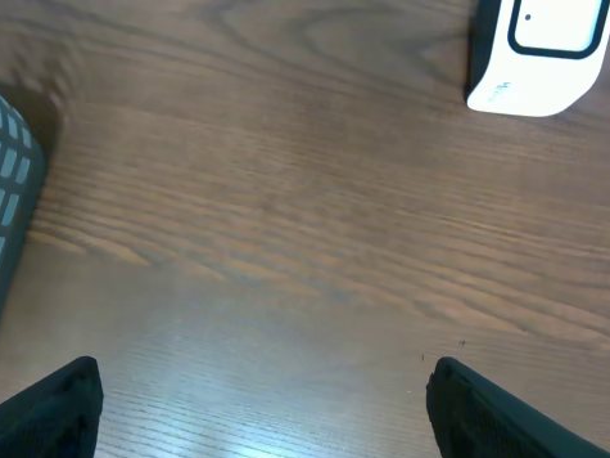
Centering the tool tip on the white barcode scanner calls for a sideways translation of 0.219m to the right.
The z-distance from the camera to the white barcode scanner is 0.329m.
